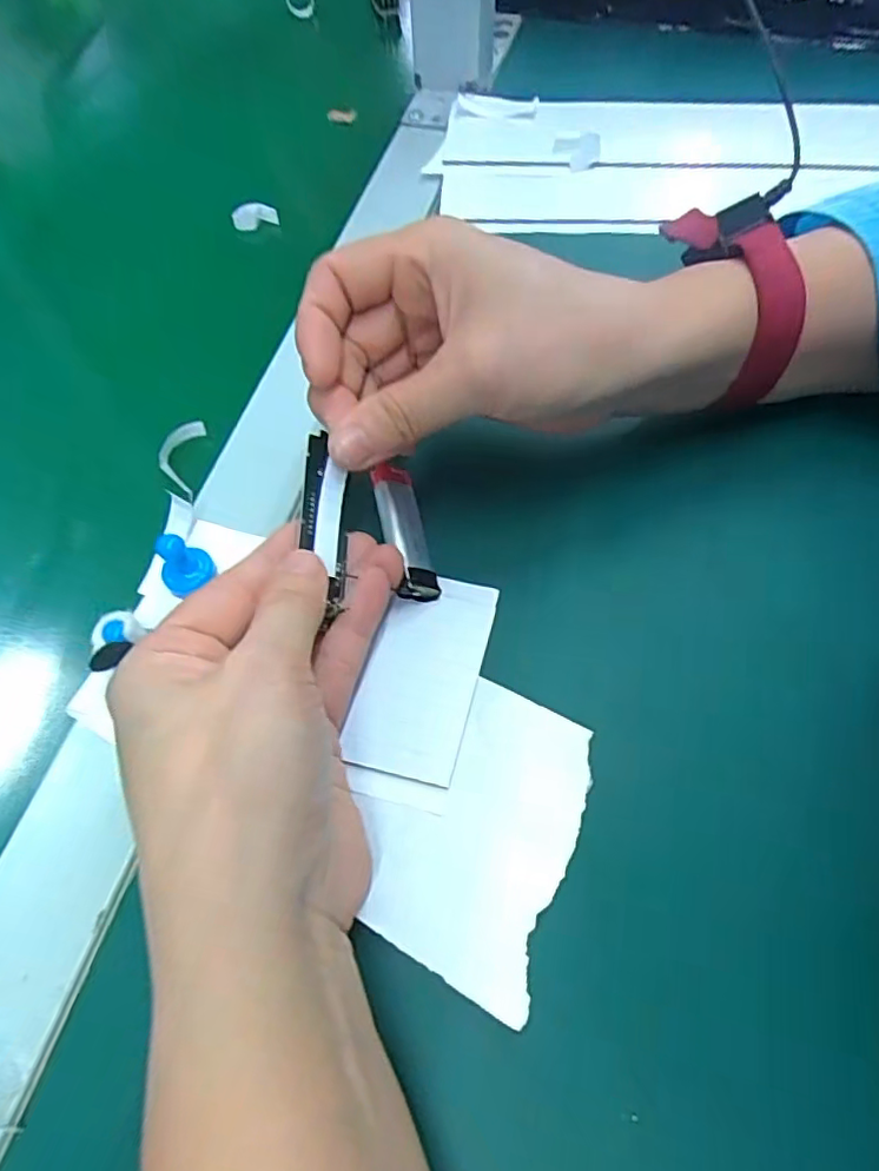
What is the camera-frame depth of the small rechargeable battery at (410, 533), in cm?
24.1
